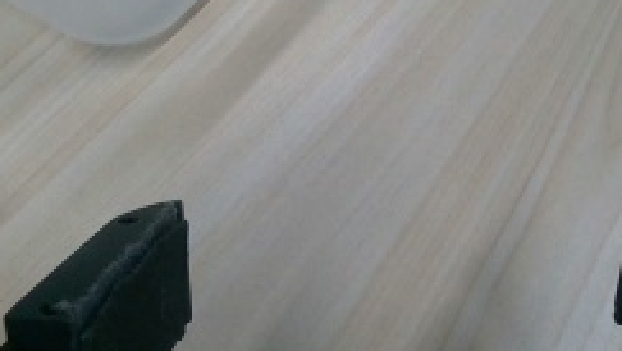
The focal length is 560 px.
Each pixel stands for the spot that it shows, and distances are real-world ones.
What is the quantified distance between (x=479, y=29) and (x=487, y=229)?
6.9 centimetres

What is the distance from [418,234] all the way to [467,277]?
0.016 metres

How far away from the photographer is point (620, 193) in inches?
5.76

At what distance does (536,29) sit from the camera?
0.174 m

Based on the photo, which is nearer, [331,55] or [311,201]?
[311,201]

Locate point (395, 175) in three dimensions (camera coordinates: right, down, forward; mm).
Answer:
(23, 0, 150)

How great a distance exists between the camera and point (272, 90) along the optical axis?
0.534 feet

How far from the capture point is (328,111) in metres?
0.160

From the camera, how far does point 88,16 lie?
15.0cm

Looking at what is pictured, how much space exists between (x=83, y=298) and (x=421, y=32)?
13.7 centimetres

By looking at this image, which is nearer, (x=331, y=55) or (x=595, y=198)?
(x=595, y=198)

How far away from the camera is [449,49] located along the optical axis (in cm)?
17.0

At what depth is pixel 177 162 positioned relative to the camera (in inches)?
5.98

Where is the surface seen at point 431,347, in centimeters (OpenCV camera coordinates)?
(2.9, 4.0, 12.8)

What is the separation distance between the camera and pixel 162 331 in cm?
8.3

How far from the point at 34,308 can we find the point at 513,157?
125mm

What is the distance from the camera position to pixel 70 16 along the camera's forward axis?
152 millimetres

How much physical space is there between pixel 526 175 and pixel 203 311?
92 mm

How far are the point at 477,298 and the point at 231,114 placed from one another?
0.083 metres

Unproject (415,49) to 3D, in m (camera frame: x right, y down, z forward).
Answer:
(0.033, -0.038, 0.170)
